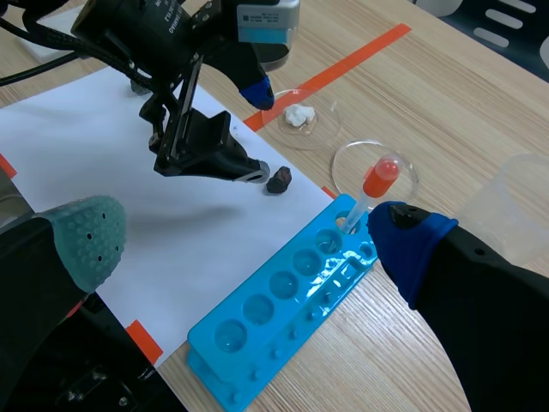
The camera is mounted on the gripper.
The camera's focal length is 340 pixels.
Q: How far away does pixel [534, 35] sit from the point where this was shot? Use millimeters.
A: About 1009 mm.
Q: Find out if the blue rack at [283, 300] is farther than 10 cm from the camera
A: Yes
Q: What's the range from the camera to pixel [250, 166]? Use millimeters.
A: Pixel [250, 166] sits about 255 mm away.
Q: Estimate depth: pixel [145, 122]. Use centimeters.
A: Looks like 35.5 cm.
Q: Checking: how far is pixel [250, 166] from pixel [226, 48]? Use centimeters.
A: They're about 8.5 cm apart.
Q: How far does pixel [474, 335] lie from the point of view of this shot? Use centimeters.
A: 7.6 cm.
